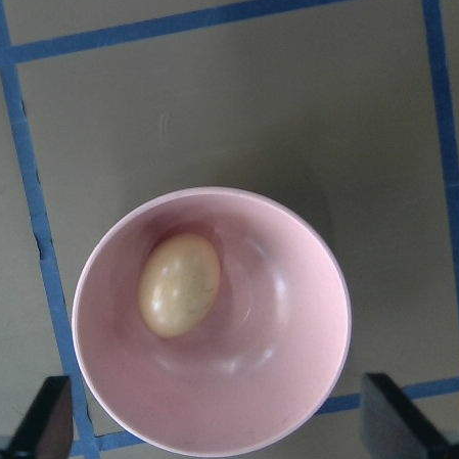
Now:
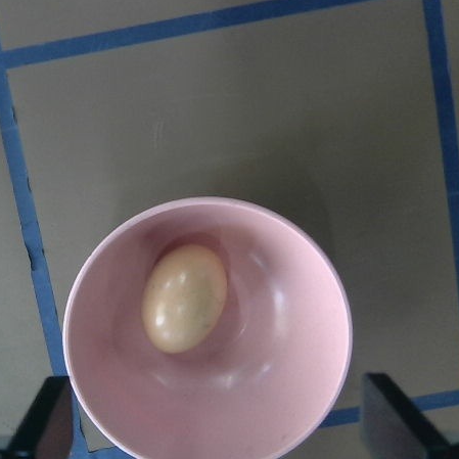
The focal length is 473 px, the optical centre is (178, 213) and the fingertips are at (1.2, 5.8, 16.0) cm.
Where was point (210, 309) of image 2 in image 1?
[203, 294]
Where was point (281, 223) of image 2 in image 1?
[282, 212]
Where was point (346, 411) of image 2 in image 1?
[345, 398]
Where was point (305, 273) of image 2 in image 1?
[305, 261]
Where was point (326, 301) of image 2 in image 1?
[327, 289]
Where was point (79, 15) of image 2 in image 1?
[86, 11]
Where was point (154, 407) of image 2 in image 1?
[160, 391]
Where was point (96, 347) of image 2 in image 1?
[103, 334]
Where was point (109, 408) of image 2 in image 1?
[117, 393]
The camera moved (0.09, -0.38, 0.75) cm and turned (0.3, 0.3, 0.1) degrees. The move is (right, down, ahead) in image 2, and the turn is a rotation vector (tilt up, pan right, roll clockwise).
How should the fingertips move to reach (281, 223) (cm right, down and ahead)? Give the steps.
Match in image 1: (282, 212)
Lens distortion: small
With the camera's turn undone = (282, 212) rotated by (-0.3, -0.3, -0.1) degrees = (279, 214)
Disparity in y = 214 - 223 = -9 px, too small to triangulate
Depth by eye ≈ 21.5 cm
Right of the camera = (x - centre x) * depth / focal length = (281 - 178) * 21.5 / 473 = 4.7 cm
Down from the camera = (y - centre y) * depth / focal length = (223 - 213) * 21.5 / 473 = 0.5 cm
From the fingertips = (right, down, depth) - fingertips = (4.7, 0.5, 21.5) - (1.2, 5.8, 16.0) = (3.5, -5.3, 5.5) cm
Would closing now pinch that exact spot? no
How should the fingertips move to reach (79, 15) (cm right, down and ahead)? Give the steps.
Match in image 1: (86, 11)
Lens distortion: small
With the camera's turn undone = (86, 11) rotated by (-0.3, -0.3, -0.1) degrees = (83, 14)
Disparity in x = 83 - 79 = 4 px, too small to triangulate
Depth by eye ≈ 25.5 cm
Right of the camera = (x - centre x) * depth / focal length = (79 - 178) * 25.5 / 473 = -5.3 cm
Down from the camera = (y - centre y) * depth / focal length = (15 - 213) * 25.5 / 473 = -10.7 cm
From the fingertips = (right, down, depth) - fingertips = (-5.3, -10.7, 25.5) - (1.2, 5.8, 16.0) = (-6.5, -16.5, 9.5) cm
Would closing now pinch that exact spot? no
